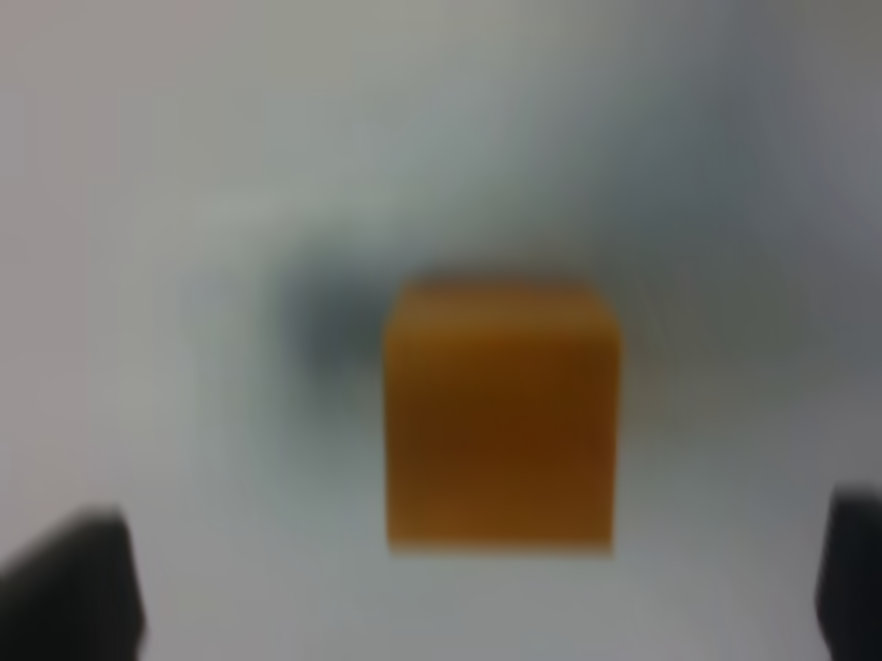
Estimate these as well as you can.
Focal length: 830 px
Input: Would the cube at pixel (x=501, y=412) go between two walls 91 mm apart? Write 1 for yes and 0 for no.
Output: 1
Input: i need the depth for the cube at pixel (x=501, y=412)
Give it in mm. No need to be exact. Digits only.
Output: 137
